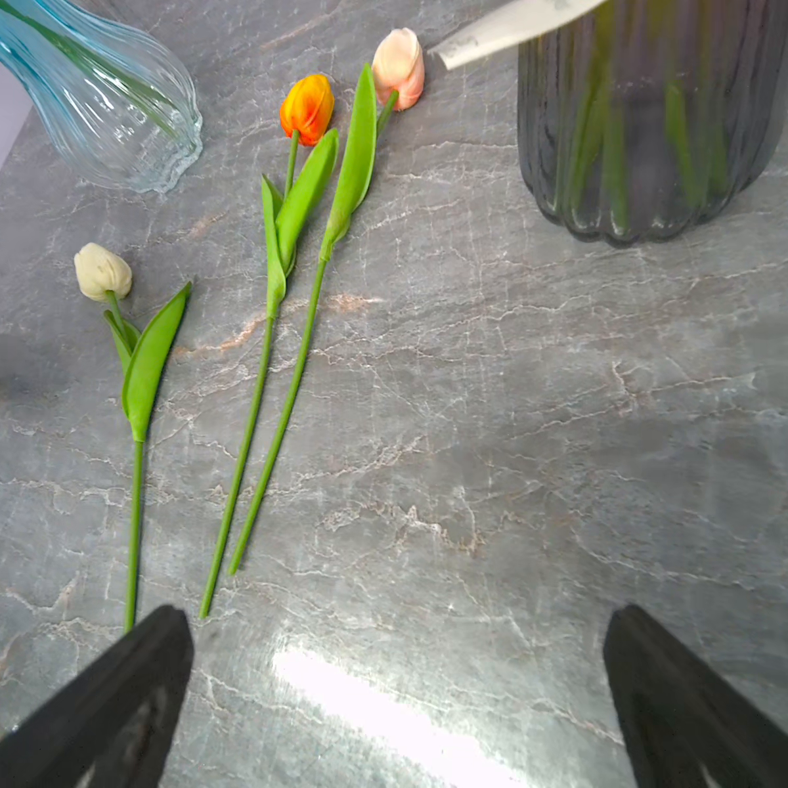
Does a push to the left in the image carry the cream tulip at x=103, y=274 away from or toward the orange tulip at x=308, y=102? Answer: away from
If I draw an arrow from the gripper to the orange tulip at x=308, y=102, does it point left or right? Answer: left
Sweeping across the picture rightward, which of the cream tulip at x=103, y=274 or the pale pink tulip at x=400, y=58 gets touched first? Answer: the cream tulip
